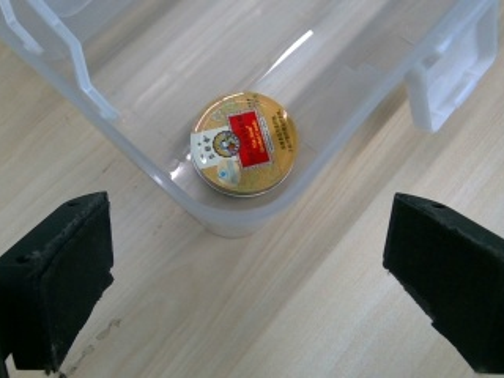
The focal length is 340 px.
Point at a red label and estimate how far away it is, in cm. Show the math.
Pixel: (244, 144)
Endpoints: (242, 114), (256, 164)
Apparent span = √((256 - 242)² + (164 - 114)²) = 52 px
Real span ≈ 3.5 cm
Distance from the camera = focal length × real span / apparent span = 340 × 3.5 / 52 = 22.9 cm
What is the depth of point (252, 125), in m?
0.222
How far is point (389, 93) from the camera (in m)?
0.255
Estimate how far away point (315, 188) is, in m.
0.238
